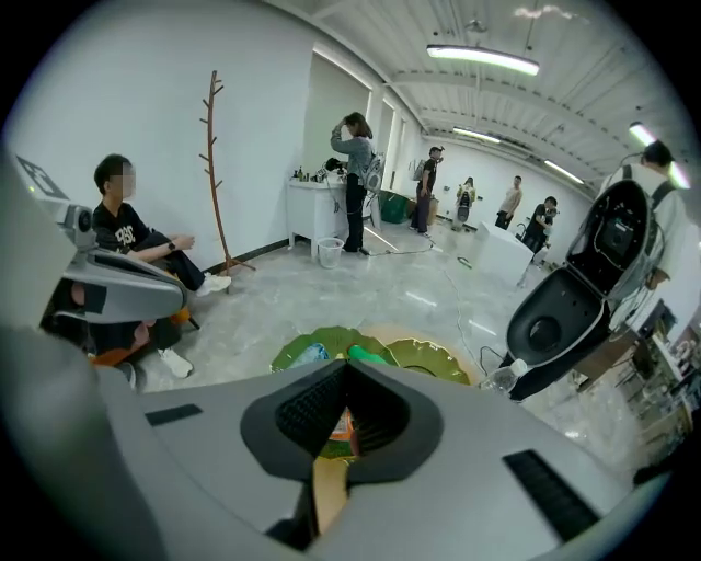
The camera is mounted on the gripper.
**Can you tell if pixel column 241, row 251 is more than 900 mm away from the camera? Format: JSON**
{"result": true}

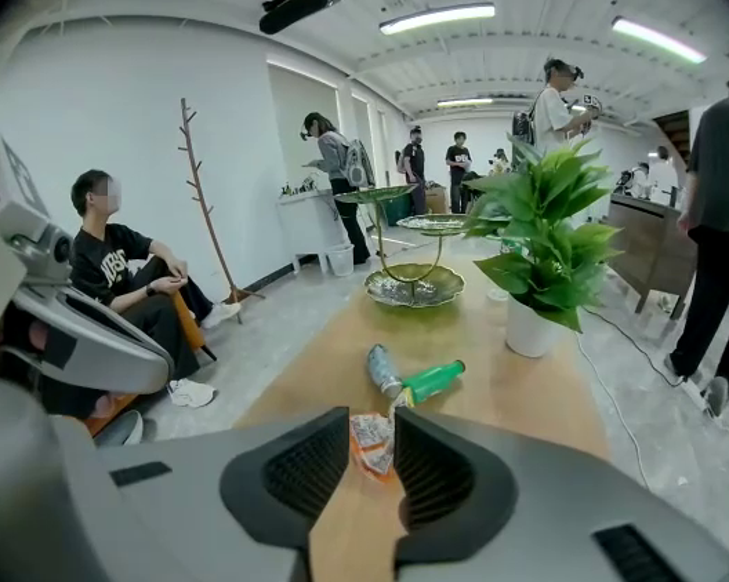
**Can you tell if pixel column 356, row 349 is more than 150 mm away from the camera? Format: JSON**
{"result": true}

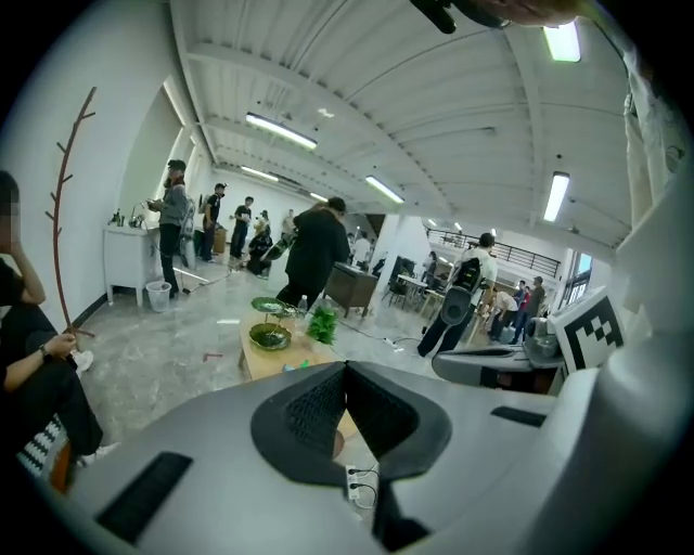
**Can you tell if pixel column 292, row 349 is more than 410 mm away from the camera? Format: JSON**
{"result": true}

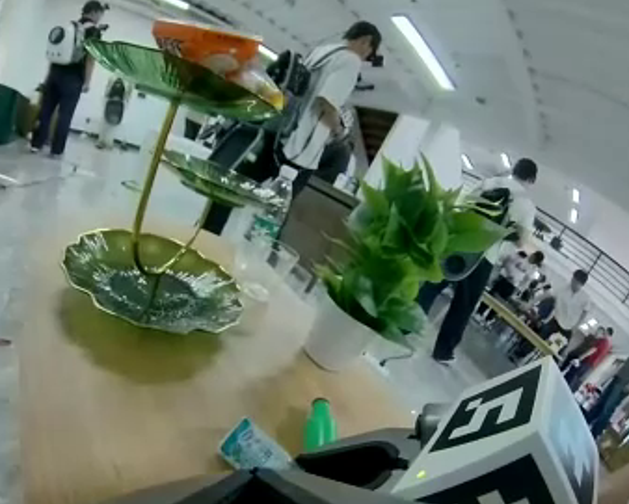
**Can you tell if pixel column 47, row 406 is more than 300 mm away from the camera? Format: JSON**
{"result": false}

